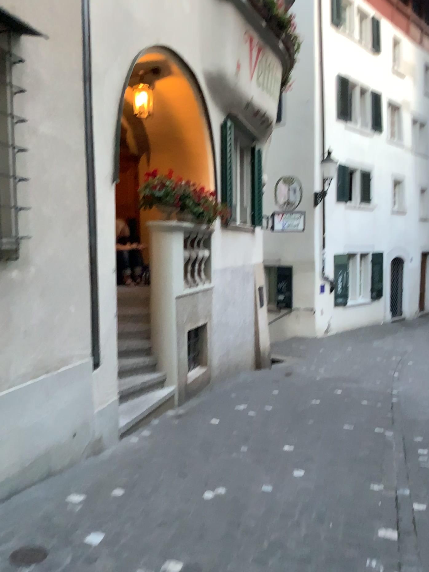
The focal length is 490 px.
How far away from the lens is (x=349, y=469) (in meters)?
4.10

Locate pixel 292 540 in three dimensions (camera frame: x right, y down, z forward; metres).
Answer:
(0.45, 1.48, 2.86)

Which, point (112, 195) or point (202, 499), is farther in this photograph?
point (112, 195)

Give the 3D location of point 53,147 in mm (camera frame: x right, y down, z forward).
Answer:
(-1178, -1013, 3575)

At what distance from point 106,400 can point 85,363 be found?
51 cm

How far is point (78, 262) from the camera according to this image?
3.93 metres

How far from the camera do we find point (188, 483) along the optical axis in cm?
367

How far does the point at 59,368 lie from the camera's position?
146 inches

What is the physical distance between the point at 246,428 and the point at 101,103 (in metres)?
3.34

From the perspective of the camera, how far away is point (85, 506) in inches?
123

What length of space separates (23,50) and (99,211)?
4.43 ft

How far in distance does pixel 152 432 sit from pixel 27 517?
6.30ft

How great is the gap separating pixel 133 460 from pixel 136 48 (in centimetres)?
376

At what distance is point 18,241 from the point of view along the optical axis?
325 centimetres

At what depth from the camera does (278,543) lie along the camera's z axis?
111 inches

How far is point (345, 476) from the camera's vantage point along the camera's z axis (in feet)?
13.1

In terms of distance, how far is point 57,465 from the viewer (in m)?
3.69

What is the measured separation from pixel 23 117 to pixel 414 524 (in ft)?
12.2

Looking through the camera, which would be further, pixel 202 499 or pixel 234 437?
pixel 234 437

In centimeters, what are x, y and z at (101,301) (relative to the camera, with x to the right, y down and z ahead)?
(-98, 13, 427)
